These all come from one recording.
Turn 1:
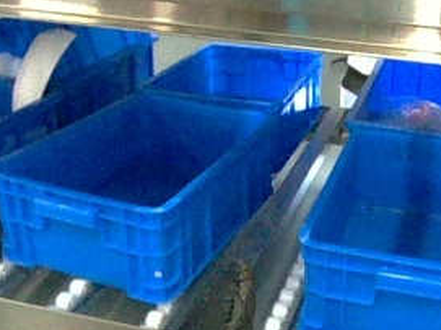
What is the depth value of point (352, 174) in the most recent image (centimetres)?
Approx. 112.9 centimeters.
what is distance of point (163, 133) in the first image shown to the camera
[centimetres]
Approx. 137.2 centimeters.
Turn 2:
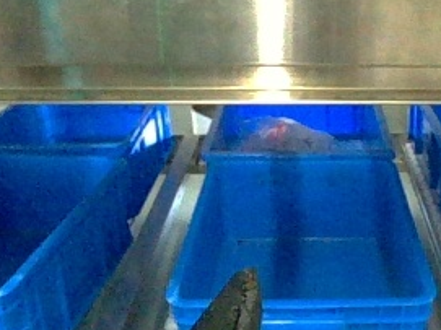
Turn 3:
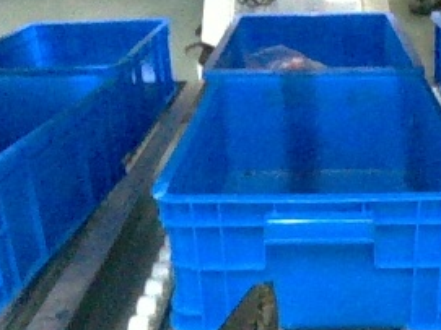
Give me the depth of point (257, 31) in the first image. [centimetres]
Approx. 60.6 centimeters.
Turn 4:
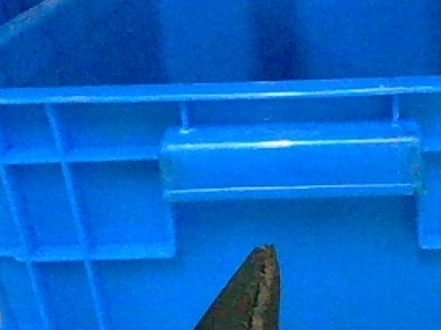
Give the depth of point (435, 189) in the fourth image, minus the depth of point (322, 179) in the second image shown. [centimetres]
-87.9 centimeters.
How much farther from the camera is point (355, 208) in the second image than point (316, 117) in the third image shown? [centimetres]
15.2 centimeters.
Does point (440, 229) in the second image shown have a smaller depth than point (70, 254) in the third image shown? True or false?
False.
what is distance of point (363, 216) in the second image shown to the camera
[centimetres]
Approx. 115.9 centimeters.
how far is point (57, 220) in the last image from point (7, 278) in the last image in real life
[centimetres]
Approx. 4.7 centimeters.
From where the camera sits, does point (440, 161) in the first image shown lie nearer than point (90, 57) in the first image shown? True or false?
True.
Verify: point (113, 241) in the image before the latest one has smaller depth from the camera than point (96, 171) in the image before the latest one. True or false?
True.
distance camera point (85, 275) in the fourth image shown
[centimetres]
Approx. 30.2 centimeters.
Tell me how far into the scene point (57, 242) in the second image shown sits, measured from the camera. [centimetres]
Approx. 93.6 centimeters.
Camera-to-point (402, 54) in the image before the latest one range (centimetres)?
Approx. 109.2 centimeters.
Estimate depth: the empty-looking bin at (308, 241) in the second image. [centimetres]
Approx. 116.9 centimeters.
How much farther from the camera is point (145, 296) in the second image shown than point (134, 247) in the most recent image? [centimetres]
78.1 centimeters.
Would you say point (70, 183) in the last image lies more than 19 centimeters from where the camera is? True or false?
True.
